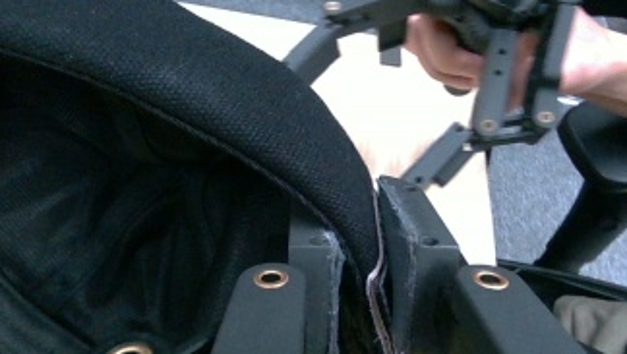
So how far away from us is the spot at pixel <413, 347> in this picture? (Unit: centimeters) 8.4
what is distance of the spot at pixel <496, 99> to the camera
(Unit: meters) 0.175
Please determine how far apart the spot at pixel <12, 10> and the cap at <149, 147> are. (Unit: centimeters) 11.8
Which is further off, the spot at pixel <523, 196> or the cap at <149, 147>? spot at pixel <523, 196>
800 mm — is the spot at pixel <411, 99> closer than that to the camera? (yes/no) Yes
